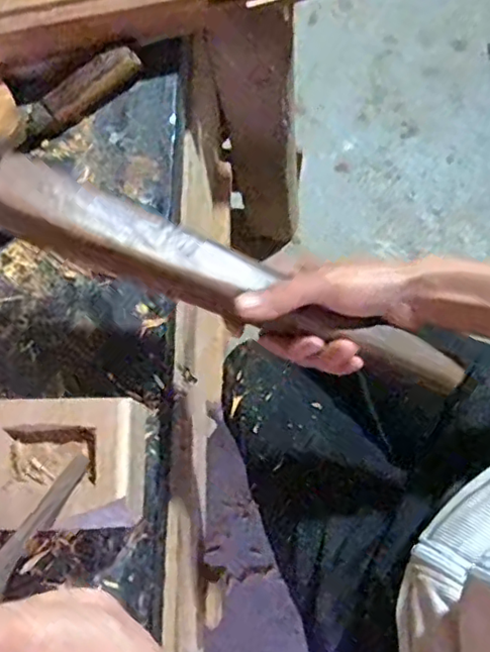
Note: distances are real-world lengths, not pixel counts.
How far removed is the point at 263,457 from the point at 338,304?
10.14 inches

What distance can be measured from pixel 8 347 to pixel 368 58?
1136 millimetres

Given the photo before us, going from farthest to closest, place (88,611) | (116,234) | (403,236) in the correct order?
(403,236) > (116,234) > (88,611)

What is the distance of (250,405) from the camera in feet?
2.068

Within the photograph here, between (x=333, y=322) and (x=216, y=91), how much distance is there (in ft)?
1.448

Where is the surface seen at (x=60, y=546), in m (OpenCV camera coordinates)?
(-0.136, 0.162, 0.455)

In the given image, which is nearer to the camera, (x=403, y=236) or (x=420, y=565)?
(x=420, y=565)

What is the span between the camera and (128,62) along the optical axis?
0.510 m

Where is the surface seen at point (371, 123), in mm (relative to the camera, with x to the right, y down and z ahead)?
(258, -414, 1237)

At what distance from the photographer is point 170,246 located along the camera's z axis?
1.287ft

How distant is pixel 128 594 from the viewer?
17.45 inches

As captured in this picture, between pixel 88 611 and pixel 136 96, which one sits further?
pixel 136 96

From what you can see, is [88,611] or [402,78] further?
[402,78]

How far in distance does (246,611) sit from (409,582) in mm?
344

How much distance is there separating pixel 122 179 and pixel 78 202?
143 millimetres

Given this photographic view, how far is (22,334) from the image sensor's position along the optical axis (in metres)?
0.488

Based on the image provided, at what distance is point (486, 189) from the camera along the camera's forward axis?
3.978 ft

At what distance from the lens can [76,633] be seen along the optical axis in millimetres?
251

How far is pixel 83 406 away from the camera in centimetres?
41.6

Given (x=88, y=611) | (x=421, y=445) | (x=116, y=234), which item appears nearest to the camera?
(x=88, y=611)

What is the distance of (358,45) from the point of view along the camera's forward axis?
4.379 ft

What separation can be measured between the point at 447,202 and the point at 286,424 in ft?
2.537

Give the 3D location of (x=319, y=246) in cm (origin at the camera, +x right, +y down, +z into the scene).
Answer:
(14.4, -15.4, 117.8)
